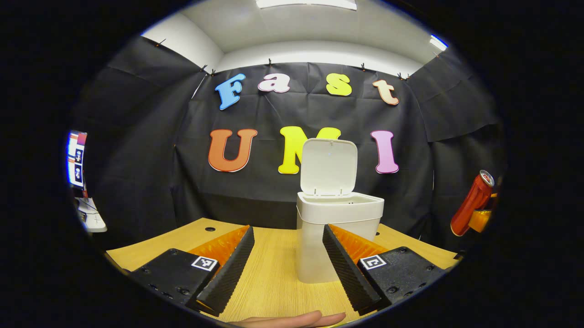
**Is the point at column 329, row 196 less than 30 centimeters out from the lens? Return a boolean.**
False

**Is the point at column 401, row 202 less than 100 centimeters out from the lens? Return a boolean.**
True

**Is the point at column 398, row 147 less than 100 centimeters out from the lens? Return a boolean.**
True

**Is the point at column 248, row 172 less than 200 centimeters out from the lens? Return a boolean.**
True

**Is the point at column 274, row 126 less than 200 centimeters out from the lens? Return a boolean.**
True

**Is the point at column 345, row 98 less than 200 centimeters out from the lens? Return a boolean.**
True

